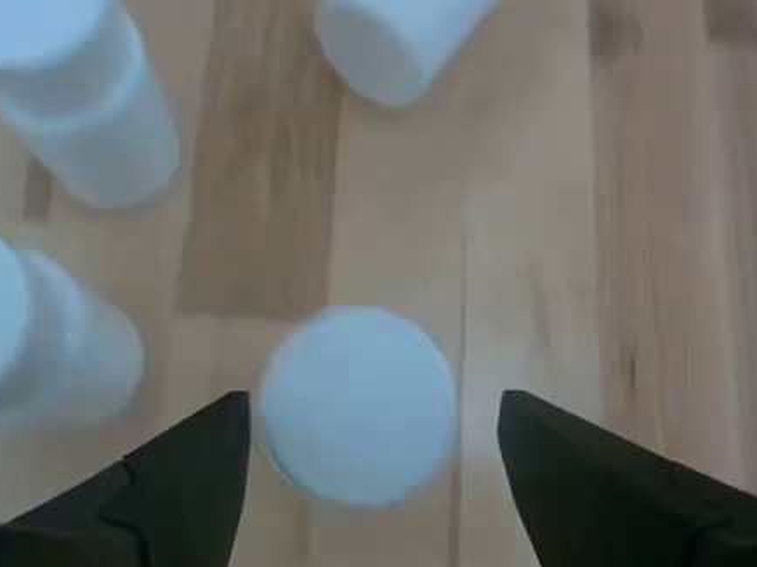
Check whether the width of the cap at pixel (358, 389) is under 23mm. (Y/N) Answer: N.
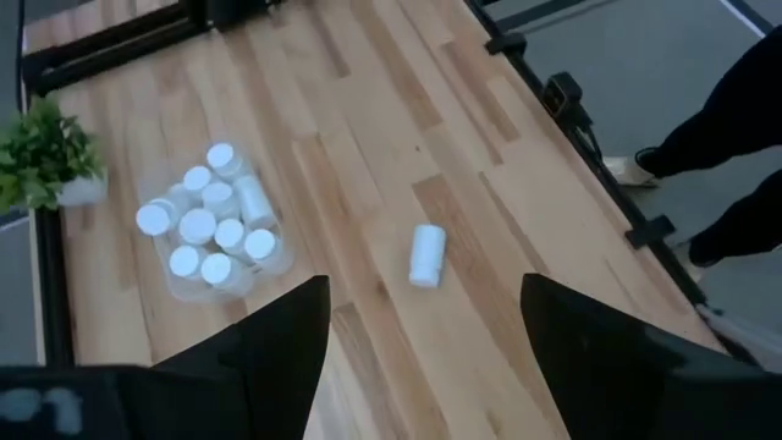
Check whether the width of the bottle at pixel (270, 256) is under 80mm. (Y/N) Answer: Y.
